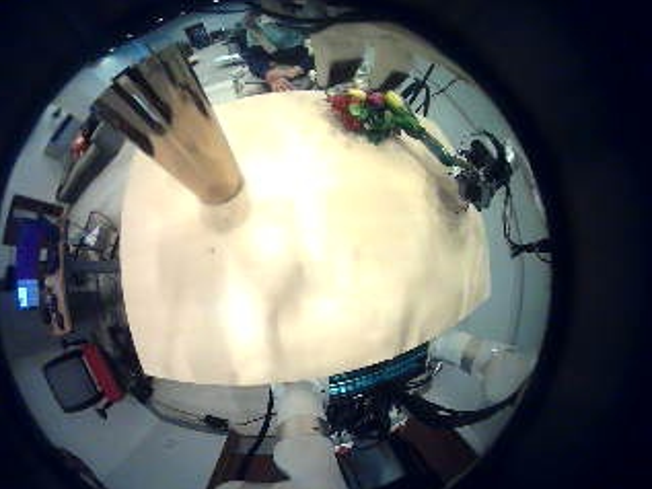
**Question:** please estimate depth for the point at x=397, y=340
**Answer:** about 30.8 centimetres

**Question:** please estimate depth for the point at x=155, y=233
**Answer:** about 19.8 centimetres

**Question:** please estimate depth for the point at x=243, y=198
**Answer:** about 26.8 centimetres

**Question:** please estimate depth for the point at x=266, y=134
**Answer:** about 31.0 centimetres

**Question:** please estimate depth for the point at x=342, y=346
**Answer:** about 27.1 centimetres

